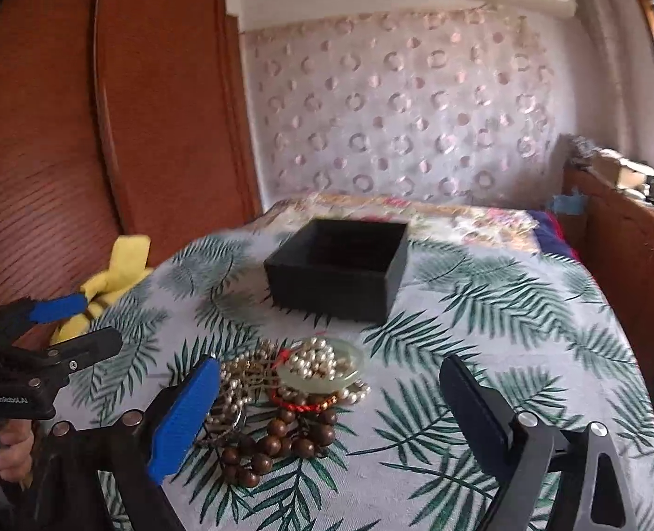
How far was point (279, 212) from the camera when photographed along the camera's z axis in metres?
1.40

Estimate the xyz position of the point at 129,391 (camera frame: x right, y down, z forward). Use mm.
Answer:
(-197, 121, 214)

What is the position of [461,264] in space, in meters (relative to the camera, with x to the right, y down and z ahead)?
(0.176, -0.003, 0.349)

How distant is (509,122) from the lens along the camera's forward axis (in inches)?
60.10

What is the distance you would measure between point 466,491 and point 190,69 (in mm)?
1440

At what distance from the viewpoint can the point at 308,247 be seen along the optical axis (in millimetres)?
370

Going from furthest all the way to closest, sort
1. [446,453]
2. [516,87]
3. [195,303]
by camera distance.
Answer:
[516,87]
[195,303]
[446,453]

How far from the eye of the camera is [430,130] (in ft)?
5.89

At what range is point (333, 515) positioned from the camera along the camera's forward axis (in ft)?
0.40

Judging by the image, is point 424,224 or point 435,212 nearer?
point 424,224

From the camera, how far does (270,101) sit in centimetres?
204.6

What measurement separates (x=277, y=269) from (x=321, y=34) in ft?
7.31

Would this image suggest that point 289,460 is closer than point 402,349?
Yes

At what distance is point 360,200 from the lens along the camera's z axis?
1510mm

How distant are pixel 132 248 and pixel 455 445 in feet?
2.43

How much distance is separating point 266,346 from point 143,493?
0.711 ft

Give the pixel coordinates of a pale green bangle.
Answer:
(319, 362)

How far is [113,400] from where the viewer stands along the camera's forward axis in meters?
0.20
